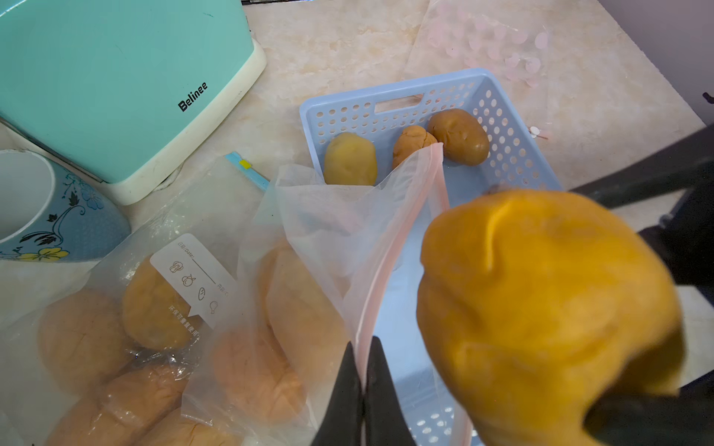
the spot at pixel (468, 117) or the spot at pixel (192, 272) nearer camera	spot at pixel (192, 272)
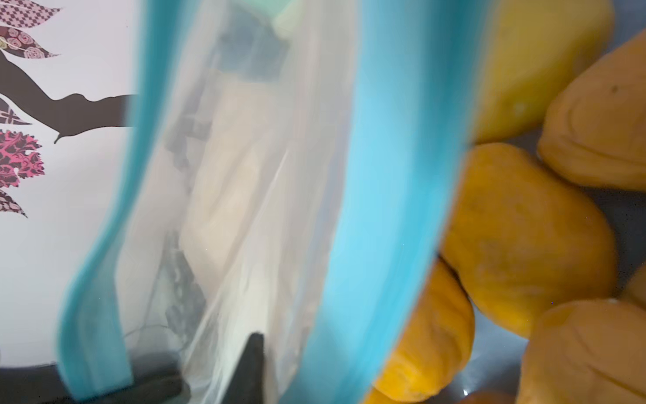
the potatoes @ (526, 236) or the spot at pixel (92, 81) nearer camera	potatoes @ (526, 236)
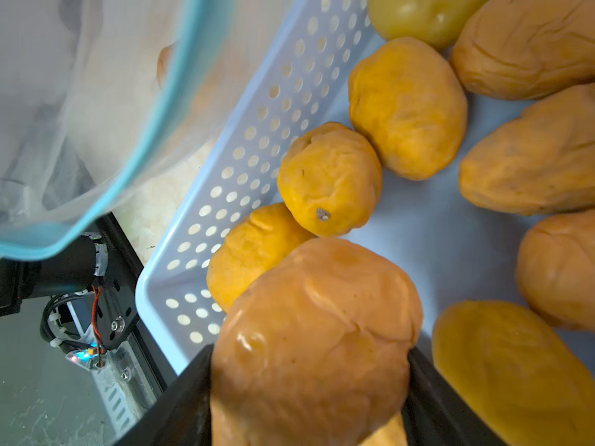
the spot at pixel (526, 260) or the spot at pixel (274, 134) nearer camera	spot at pixel (526, 260)
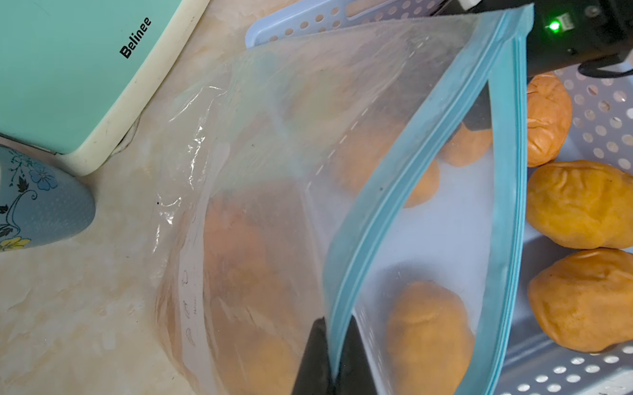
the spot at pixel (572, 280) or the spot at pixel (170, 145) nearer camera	spot at pixel (572, 280)
